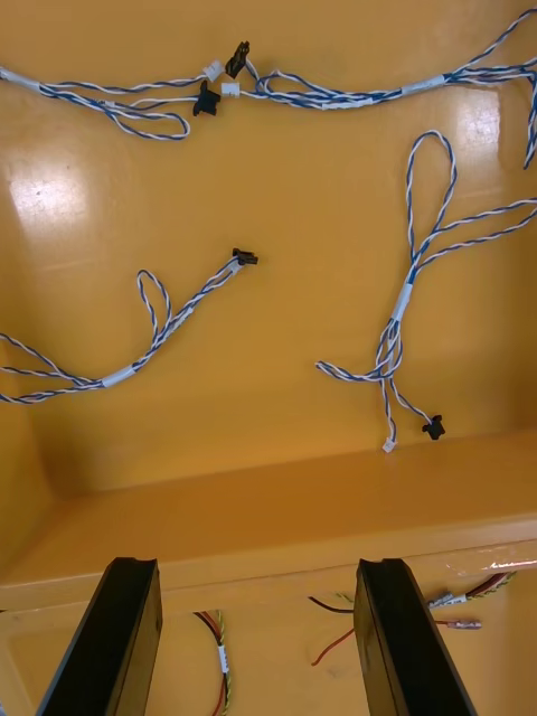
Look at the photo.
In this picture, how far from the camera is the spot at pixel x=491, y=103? 20.2 centimeters
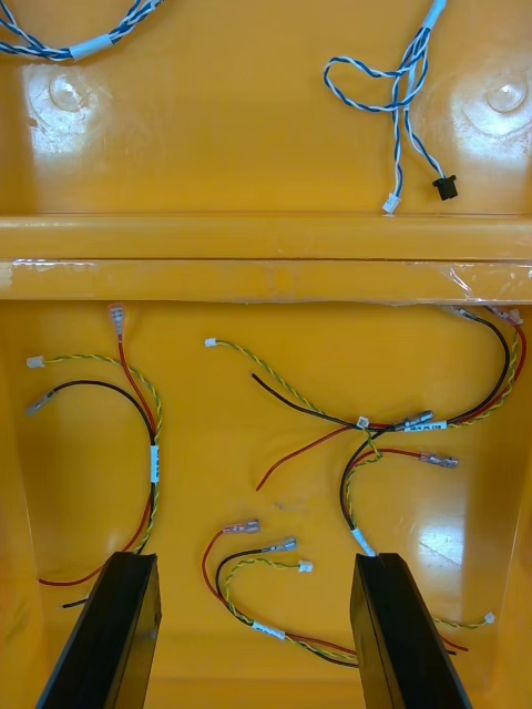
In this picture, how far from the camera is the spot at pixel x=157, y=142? 21.0 centimeters
